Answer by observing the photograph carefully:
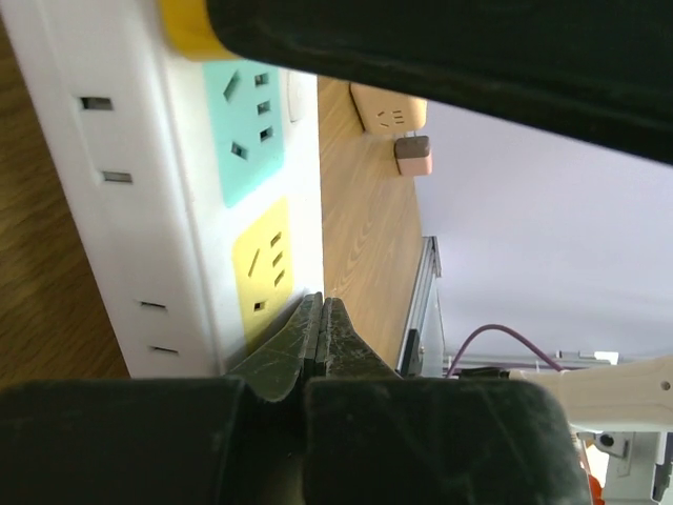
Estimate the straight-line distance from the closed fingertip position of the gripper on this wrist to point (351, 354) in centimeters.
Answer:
5.8

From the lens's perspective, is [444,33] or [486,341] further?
[486,341]

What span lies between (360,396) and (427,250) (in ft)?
2.261

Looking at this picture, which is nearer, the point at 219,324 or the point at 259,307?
the point at 219,324

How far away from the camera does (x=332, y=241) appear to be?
0.309m

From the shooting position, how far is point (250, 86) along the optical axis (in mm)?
88

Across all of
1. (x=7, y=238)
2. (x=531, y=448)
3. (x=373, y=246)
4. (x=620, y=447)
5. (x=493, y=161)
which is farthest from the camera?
(x=620, y=447)

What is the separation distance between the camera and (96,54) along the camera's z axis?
63 mm

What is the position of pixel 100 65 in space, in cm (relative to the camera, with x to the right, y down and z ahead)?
(-3.8, -3.0, 6.4)

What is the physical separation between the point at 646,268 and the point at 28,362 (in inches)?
30.97

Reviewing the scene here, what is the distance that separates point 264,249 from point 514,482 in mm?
90

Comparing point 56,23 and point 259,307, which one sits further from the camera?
point 259,307

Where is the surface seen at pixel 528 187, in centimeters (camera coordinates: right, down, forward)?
(28.8, -10.8, 62.5)

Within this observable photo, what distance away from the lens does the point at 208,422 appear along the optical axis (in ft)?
0.108

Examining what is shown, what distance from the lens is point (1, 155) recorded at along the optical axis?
102 millimetres

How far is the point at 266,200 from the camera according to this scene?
0.107 metres

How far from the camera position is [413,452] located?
0.031 meters

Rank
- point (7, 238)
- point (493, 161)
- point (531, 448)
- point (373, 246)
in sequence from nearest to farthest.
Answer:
1. point (531, 448)
2. point (7, 238)
3. point (373, 246)
4. point (493, 161)

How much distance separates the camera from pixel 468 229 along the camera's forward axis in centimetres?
70.0

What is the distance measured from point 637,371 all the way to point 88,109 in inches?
14.93

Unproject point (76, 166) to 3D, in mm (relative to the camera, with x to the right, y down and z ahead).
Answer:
(-49, -17, 77)

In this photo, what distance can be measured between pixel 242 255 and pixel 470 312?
781mm

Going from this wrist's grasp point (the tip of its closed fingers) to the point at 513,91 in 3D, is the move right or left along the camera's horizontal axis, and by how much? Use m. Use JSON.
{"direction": "right", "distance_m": 0.023}

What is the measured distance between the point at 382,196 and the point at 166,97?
38.7cm

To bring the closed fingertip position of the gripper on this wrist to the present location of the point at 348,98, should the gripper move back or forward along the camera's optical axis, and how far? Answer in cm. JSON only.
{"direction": "forward", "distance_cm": 20.2}

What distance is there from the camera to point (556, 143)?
0.572 metres

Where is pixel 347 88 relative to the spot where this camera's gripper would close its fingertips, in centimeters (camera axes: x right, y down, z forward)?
(1.3, -16.0, 20.0)
